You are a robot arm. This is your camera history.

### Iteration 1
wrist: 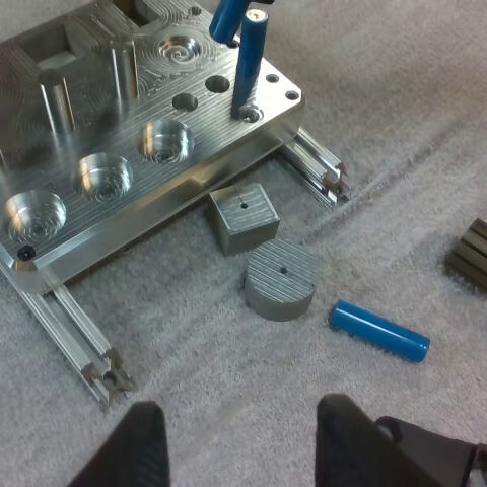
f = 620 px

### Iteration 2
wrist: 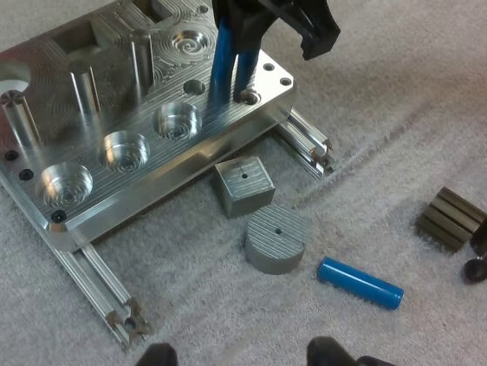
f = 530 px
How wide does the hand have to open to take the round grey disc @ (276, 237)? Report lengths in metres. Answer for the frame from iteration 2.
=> ~0.045 m
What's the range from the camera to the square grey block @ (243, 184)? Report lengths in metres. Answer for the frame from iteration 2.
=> ~0.418 m
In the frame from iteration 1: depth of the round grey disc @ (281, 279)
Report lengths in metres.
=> ~0.395 m
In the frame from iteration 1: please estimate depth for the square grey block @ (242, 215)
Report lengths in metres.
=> ~0.418 m
